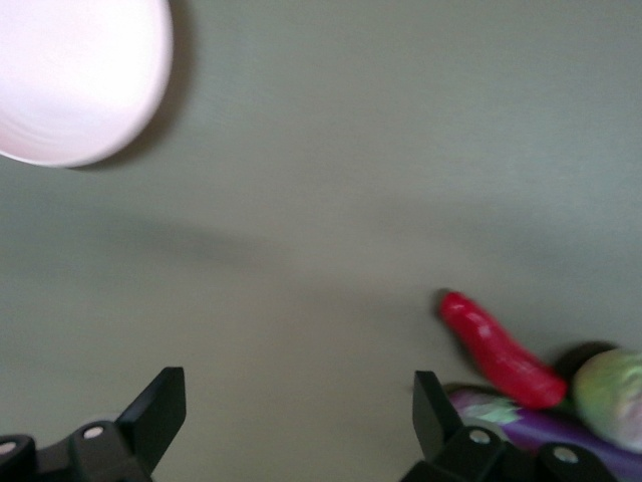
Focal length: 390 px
Find the difference in distance from the camera, the surface at <221, 437> versus the chili at <498, 349>. No need to be exact.
55mm
the depth at the surface at <390, 447>? No need to be exact.
377mm
What distance is the surface at <307, 302> from the camera at? No need to be exact.
345mm
I want to know how far the surface at <369, 228> is from the camera. No need to be exact.
329mm
